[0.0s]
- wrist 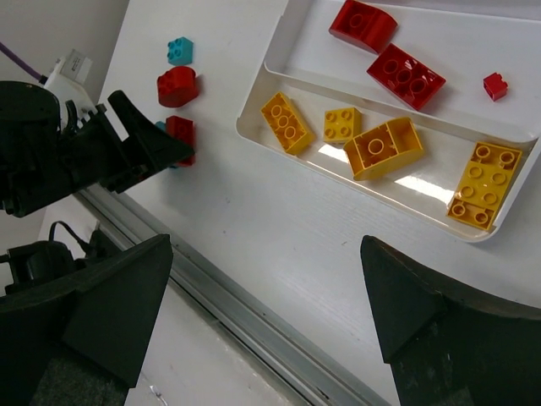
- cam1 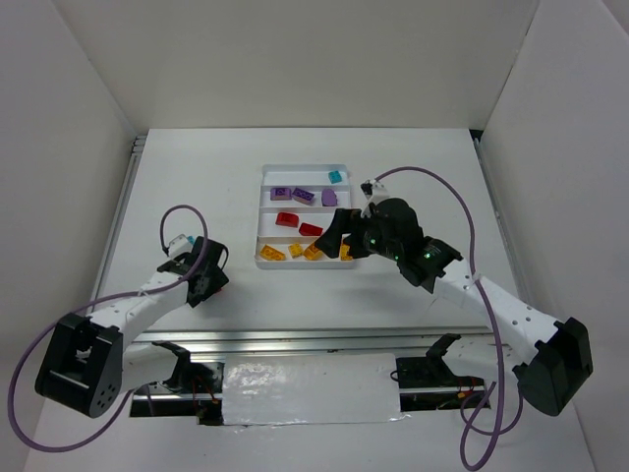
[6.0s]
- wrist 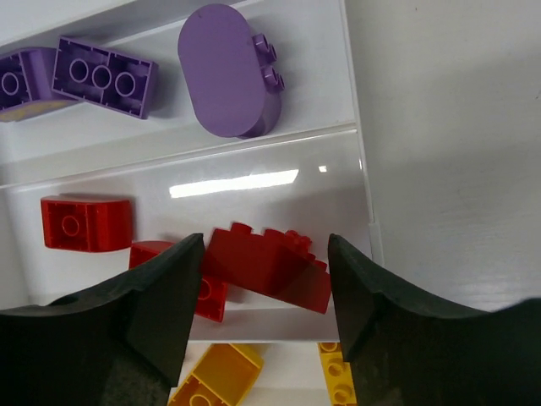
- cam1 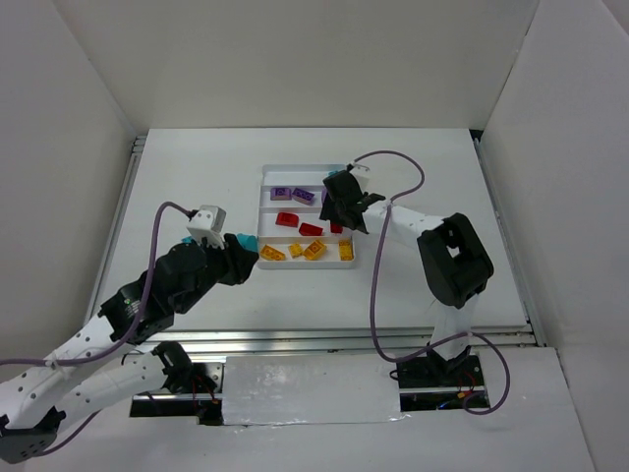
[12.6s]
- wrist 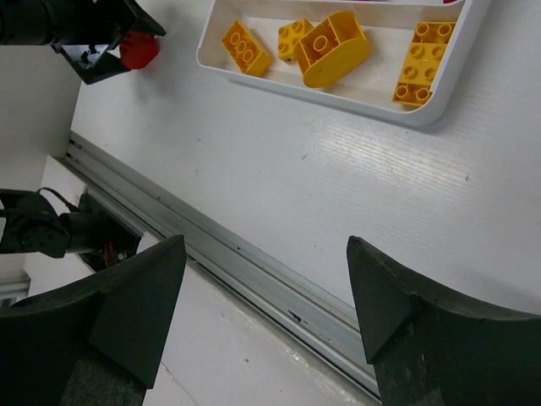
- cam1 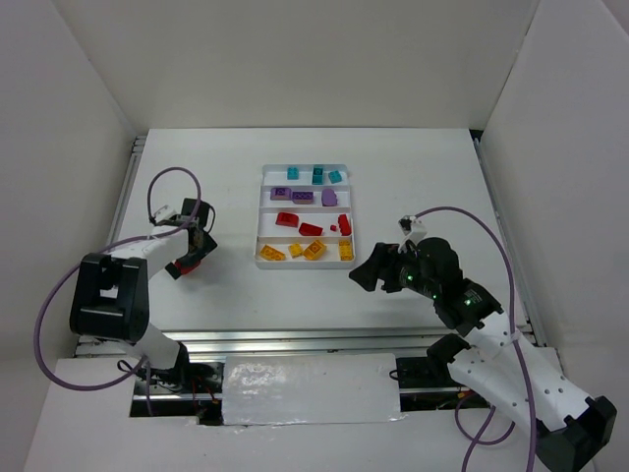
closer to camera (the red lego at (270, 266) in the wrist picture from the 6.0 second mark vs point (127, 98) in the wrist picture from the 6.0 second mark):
The red lego at (270, 266) in the wrist picture from the 6.0 second mark
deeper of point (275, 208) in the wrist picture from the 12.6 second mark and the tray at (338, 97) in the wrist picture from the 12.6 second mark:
Point (275, 208) in the wrist picture from the 12.6 second mark
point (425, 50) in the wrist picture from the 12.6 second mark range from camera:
248 mm
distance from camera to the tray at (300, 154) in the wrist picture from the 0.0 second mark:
364 mm
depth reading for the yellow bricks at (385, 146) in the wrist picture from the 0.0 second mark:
274 mm
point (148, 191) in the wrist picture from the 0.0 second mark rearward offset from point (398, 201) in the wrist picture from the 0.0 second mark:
215 mm
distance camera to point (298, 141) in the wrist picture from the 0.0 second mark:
342 mm
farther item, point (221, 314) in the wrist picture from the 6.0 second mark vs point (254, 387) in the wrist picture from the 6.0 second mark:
Point (254, 387) in the wrist picture from the 6.0 second mark
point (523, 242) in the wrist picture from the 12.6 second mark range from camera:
222 mm
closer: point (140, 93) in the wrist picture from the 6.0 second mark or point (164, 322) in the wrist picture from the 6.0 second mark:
Point (164, 322) in the wrist picture from the 6.0 second mark
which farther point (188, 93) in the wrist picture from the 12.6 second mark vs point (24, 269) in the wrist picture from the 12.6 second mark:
Point (24, 269) in the wrist picture from the 12.6 second mark
